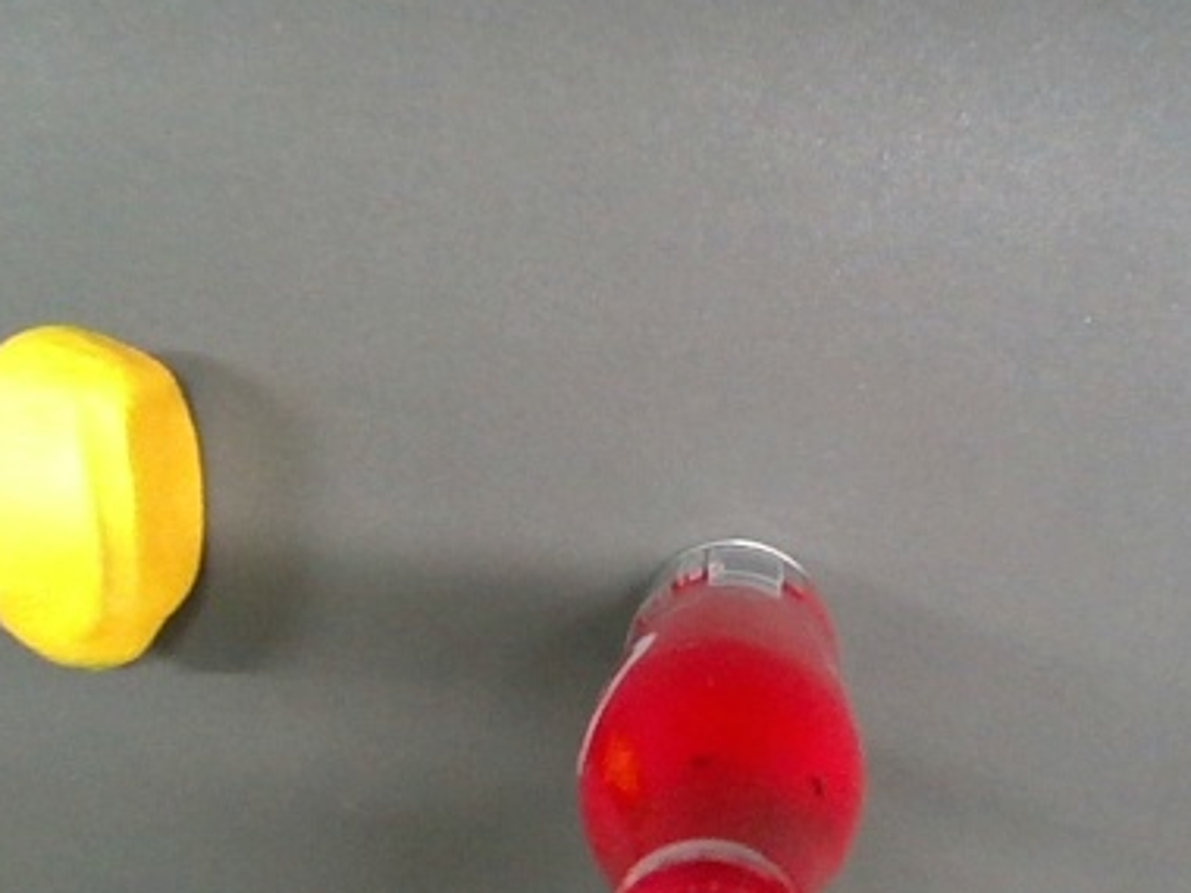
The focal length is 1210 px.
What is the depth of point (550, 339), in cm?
30.2
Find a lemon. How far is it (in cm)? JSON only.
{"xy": [83, 499], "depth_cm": 26.7}
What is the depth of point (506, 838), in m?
0.32
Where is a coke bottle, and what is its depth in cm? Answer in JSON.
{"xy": [725, 781], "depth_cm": 17.3}
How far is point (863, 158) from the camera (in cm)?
29.5
